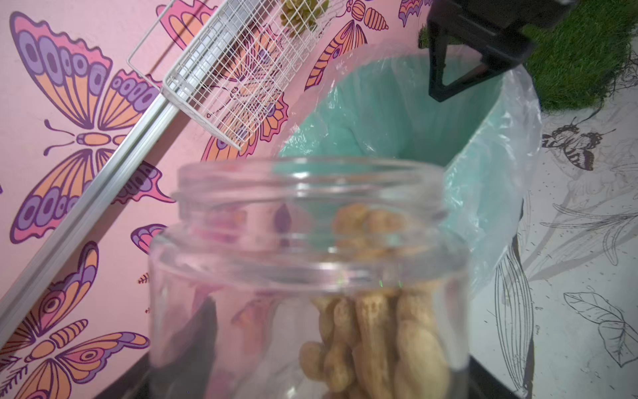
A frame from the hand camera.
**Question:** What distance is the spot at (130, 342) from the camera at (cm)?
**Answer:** That's 39.4 cm.

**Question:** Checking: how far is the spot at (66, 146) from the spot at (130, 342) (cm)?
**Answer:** Best guess: 31.9 cm.

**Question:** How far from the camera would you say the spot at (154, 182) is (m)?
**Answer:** The depth is 0.361 m.

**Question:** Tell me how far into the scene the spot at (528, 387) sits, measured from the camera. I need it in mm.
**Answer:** The camera is 245 mm from the spot at (528, 387).

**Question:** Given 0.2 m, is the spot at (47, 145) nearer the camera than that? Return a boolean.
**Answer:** False

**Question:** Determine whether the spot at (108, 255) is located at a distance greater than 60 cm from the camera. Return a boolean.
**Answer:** False

